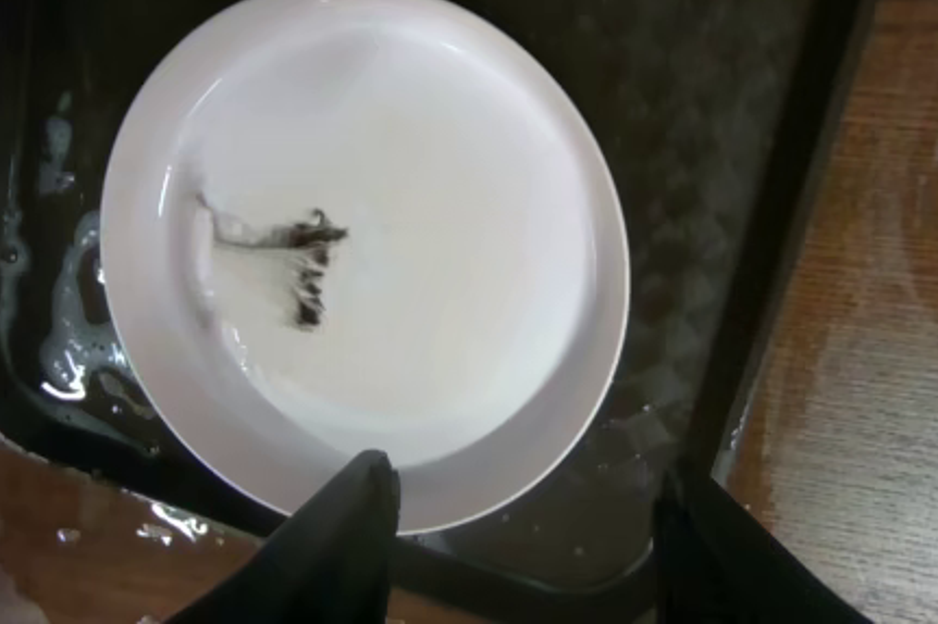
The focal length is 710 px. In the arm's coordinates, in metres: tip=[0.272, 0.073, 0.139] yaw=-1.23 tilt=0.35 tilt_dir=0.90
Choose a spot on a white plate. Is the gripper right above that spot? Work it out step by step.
White plate: at (344, 103)
Spot straight below the gripper: (602, 283)
Offset right in the picture ≈ -0.091 m
Offset up in the picture ≈ 0.058 m
Picture right, in the arm's axes = (cos(yaw), sin(yaw)) = (cos(-1.23), sin(-1.23)) = (0.334, -0.942)
Picture up, in the arm's axes = (-sin(yaw), cos(yaw)) = (0.942, 0.334)
Move = offset right × picture right + offset up × picture up = -0.091 × (0.334, -0.942) + 0.058 × (0.942, 0.334) = (0.024, 0.105) m
Goal = tip + move = (0.272, 0.073) + (0.024, 0.105) = (0.296, 0.178) m
Distance to move = √(0.024² + 0.105²) = 0.108 m
Lined up (within 0.02 m)? 0.108 ≥ 0.02, so no
